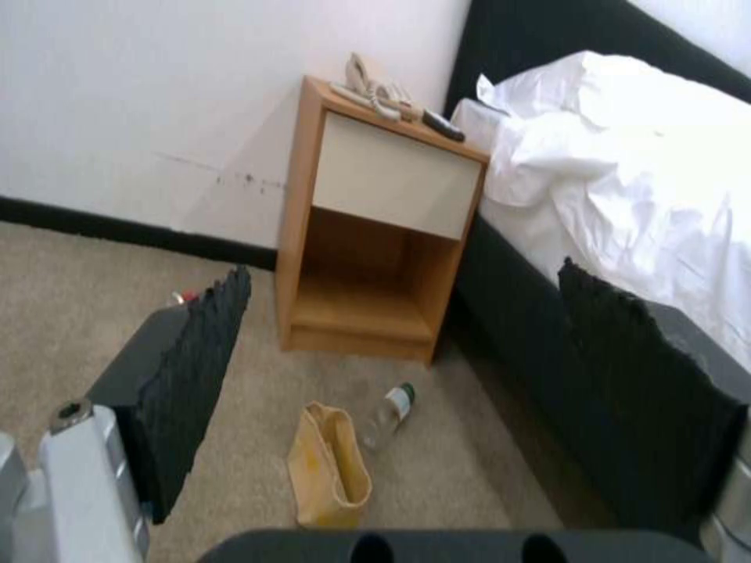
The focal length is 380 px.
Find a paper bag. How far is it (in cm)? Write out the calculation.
Position in the image: (328, 466)
Edge pixels: (289, 472), (363, 459)
Span in pixels = sqrt((363 - 289)^2 + (472 - 459)^2) = 75 px
Physical span: about 13.6 cm
Depth = focal length * physical span / span in pixels = 380 * 13.6 / 75 = 68.9 cm
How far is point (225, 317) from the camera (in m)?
0.11
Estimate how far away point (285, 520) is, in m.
0.61
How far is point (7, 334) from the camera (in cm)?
68.6
